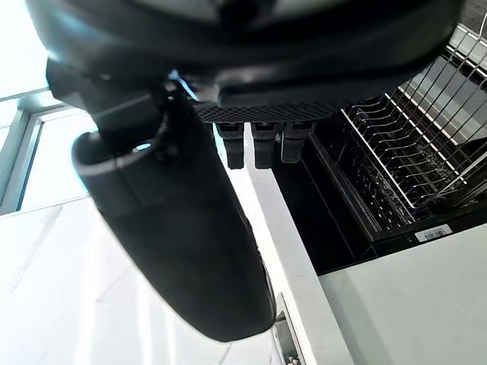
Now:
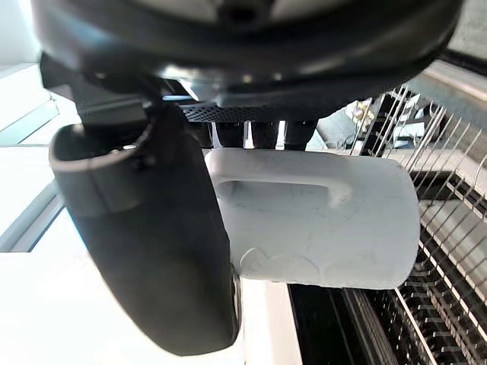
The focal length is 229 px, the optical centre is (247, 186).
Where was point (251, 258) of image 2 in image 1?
out of view
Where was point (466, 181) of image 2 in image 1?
hidden
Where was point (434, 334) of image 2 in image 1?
[399, 167]
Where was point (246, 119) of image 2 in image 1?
on the gripper
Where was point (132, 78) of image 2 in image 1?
on the gripper
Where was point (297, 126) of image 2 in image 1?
on the gripper
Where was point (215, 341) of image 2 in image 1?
on the gripper
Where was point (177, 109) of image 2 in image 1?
on the gripper
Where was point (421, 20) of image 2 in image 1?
on the gripper
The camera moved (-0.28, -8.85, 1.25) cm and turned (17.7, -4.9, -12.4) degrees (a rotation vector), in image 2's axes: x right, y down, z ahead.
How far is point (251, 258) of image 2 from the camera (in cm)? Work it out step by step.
In image 1: out of view, so can't triangulate
Depth ~ 9.9 cm
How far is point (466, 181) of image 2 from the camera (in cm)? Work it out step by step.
In image 1: hidden, so can't triangulate
Depth ~ 64.9 cm
